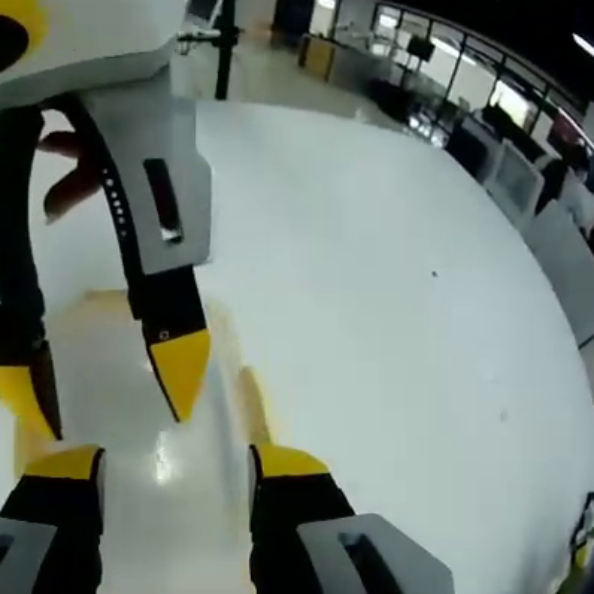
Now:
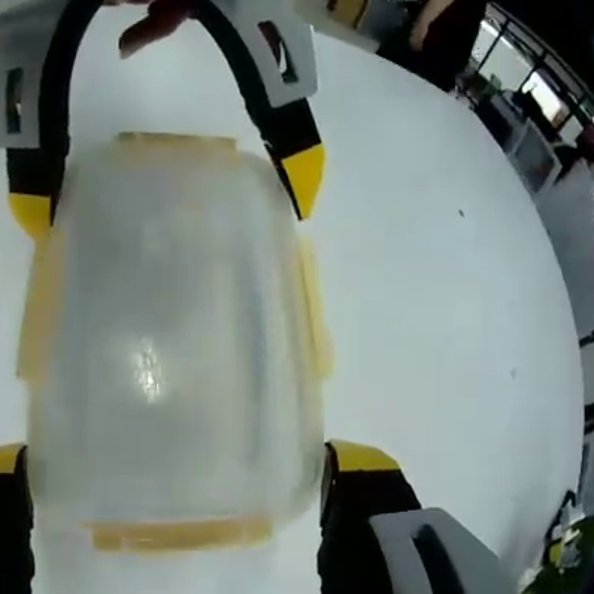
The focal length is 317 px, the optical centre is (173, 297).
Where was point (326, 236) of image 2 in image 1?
[291, 339]
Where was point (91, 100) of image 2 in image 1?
[71, 222]
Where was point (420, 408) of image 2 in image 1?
[395, 479]
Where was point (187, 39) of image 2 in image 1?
hidden
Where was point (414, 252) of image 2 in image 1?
[383, 333]
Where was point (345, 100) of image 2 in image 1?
[312, 184]
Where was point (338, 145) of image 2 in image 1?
[303, 239]
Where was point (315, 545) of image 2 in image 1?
out of view
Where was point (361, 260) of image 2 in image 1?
[327, 355]
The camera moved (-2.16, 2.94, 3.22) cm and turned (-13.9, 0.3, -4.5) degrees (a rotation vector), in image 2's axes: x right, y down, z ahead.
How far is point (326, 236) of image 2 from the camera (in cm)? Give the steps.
Same point in image 1: (291, 339)
Lens distortion: too large to triangulate
Depth: about 22.3 cm
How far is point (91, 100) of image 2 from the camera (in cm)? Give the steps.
Same point in image 1: (71, 222)
Lens distortion: too large to triangulate
Depth: about 26.1 cm
